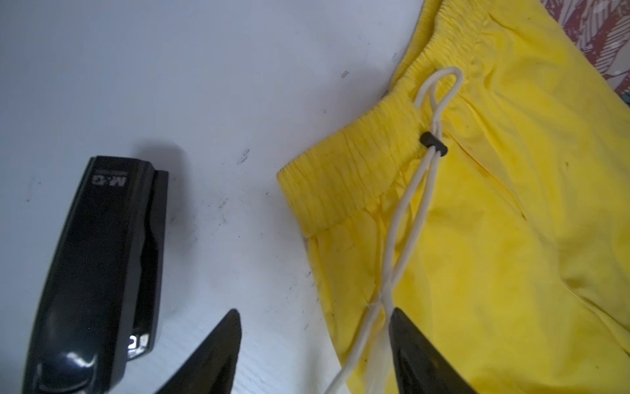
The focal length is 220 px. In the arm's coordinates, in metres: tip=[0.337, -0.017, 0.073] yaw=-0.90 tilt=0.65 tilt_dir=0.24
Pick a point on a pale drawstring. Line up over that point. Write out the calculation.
Pale drawstring: at (394, 273)
Spot straight below the gripper: (283, 280)
Offset right in the picture ≈ 0.076 m
Offset up in the picture ≈ 0.004 m
Picture right, in the arm's axes = (cos(yaw), sin(yaw)) = (cos(-0.90), sin(-0.90)) = (0.622, -0.783)
Picture up, in the arm's axes = (-sin(yaw), cos(yaw)) = (0.783, 0.622)
Move = offset right · picture right + offset up · picture up = 0.076 · (0.622, -0.783) + 0.004 · (0.783, 0.622) = (0.050, -0.057) m
Goal = tip + move = (0.337, -0.017) + (0.050, -0.057) = (0.387, -0.074) m
Distance to move = √(0.050² + (-0.057)²) = 0.076 m
Lined up before the move (within 0.02 m)? 0.076 ≥ 0.02, so no
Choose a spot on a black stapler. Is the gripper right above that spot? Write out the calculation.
Black stapler: at (99, 304)
Spot straight below the gripper: (283, 280)
Offset right in the picture ≈ -0.085 m
Offset up in the picture ≈ 0.007 m (measured in the arm's xy plane; from this camera angle, the point appears below the landing spot)
Picture right, in the arm's axes = (cos(yaw), sin(yaw)) = (cos(-0.90), sin(-0.90)) = (0.622, -0.783)
Picture up, in the arm's axes = (-sin(yaw), cos(yaw)) = (0.783, 0.622)
Move = offset right · picture right + offset up · picture up = -0.085 · (0.622, -0.783) + 0.007 · (0.783, 0.622) = (-0.047, 0.071) m
Goal = tip + move = (0.337, -0.017) + (-0.047, 0.071) = (0.290, 0.054) m
Distance to move = √((-0.047)² + 0.071²) = 0.085 m
Lined up (within 0.02 m)? 0.085 ≥ 0.02, so no
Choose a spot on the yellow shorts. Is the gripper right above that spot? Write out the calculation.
Yellow shorts: at (513, 289)
Spot straight below the gripper: (283, 280)
Offset right in the picture ≈ 0.204 m
Offset up in the picture ≈ -0.020 m
Picture right, in the arm's axes = (cos(yaw), sin(yaw)) = (cos(-0.90), sin(-0.90)) = (0.622, -0.783)
Picture up, in the arm's axes = (-sin(yaw), cos(yaw)) = (0.783, 0.622)
Move = offset right · picture right + offset up · picture up = 0.204 · (0.622, -0.783) + (-0.020) · (0.783, 0.622) = (0.111, -0.172) m
Goal = tip + move = (0.337, -0.017) + (0.111, -0.172) = (0.448, -0.189) m
Distance to move = √(0.111² + (-0.172)²) = 0.205 m
Lined up (within 0.02 m)? 0.205 ≥ 0.02, so no
